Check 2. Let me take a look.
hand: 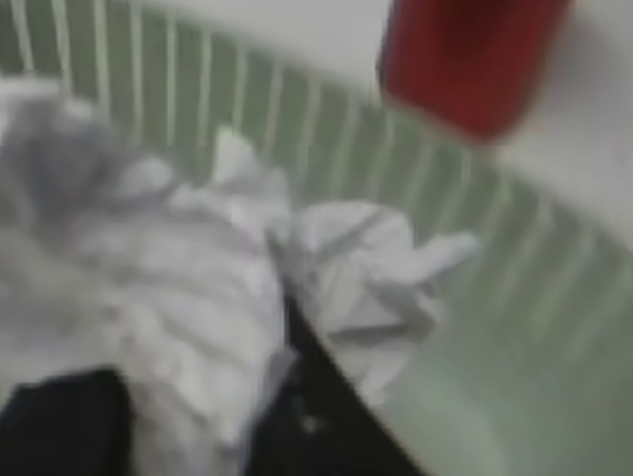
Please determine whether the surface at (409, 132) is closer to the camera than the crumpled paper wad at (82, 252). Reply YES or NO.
NO.

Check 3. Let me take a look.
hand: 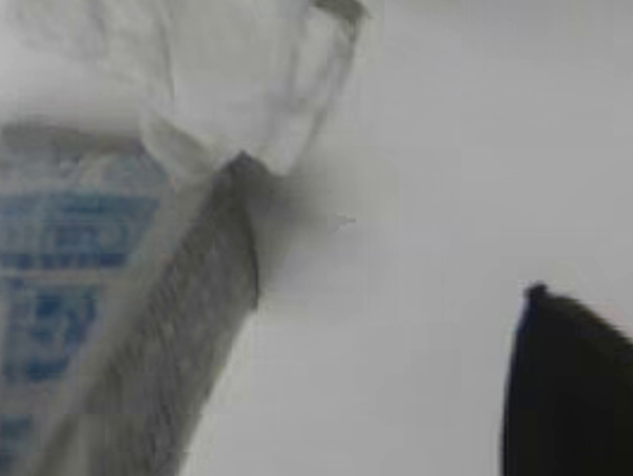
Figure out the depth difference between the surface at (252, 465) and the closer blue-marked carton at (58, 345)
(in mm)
94

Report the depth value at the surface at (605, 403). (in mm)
101

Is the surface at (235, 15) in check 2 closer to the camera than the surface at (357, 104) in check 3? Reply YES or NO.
NO.

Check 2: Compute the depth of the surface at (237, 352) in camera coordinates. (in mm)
99

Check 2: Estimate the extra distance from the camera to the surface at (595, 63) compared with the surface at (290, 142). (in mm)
103

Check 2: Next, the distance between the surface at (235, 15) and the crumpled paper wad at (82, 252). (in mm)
351

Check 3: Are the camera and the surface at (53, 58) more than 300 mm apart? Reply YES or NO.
NO.

